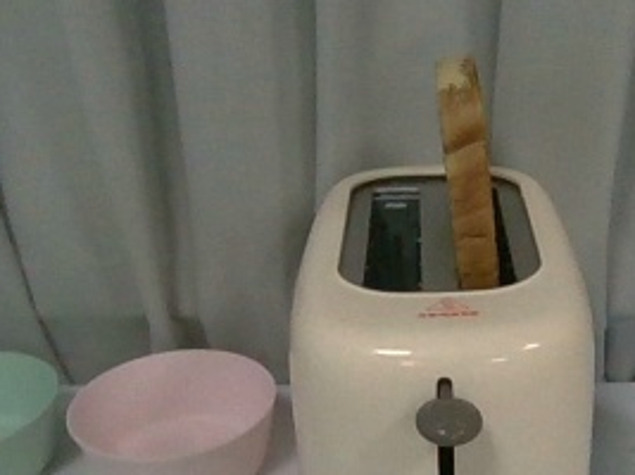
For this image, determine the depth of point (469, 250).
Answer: Roughly 0.414 m from the viewpoint.
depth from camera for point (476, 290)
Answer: Roughly 0.384 m.
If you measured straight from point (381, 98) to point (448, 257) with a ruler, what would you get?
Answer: About 0.119 m, straight-line.
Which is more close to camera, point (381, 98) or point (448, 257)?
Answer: Pretty sure it's point (448, 257).
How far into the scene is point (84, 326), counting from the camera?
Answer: 0.619 m or so.
